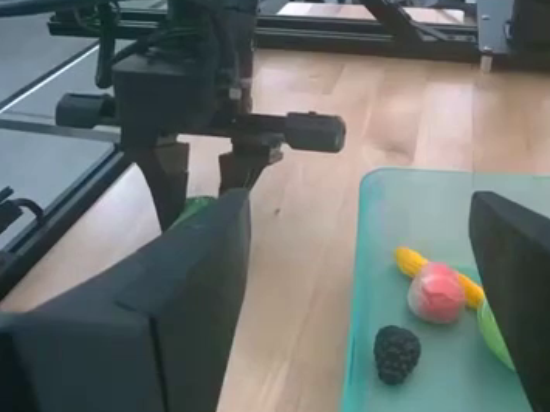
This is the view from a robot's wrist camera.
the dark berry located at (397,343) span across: 2.1 centimeters.
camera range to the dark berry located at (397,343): 24.9 centimeters.
